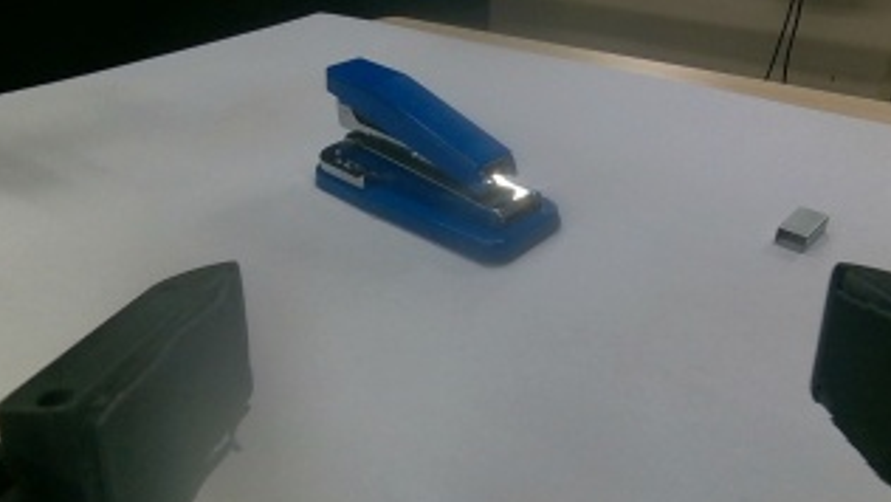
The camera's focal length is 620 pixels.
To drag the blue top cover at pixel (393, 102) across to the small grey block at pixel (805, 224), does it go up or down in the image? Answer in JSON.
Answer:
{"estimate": "down"}
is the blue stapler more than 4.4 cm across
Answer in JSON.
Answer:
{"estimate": true}
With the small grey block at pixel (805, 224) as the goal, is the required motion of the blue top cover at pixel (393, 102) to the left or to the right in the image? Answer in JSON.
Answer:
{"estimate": "right"}
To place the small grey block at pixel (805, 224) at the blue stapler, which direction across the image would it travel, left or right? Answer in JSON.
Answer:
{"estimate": "left"}
